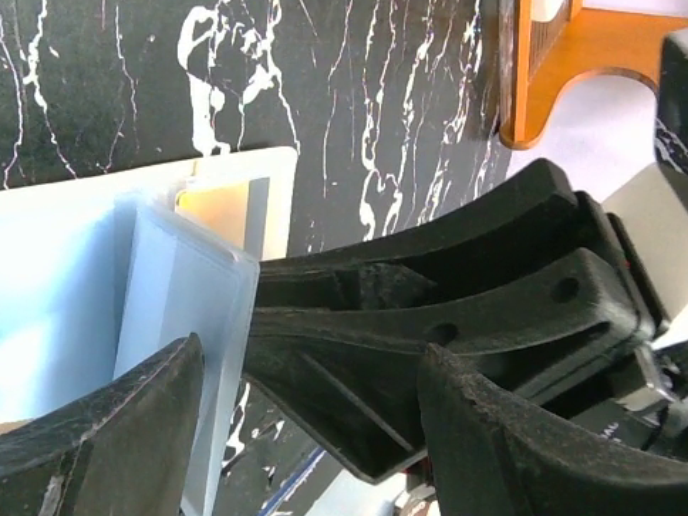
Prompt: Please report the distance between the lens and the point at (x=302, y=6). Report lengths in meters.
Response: 0.223

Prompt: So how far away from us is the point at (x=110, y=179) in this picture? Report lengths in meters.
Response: 0.162

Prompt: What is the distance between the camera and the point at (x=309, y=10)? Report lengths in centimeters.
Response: 22.9

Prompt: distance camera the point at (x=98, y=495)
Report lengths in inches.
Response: 3.0

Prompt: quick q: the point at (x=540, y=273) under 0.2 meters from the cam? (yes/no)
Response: yes

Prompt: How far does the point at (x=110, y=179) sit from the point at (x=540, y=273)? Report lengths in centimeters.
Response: 12.4

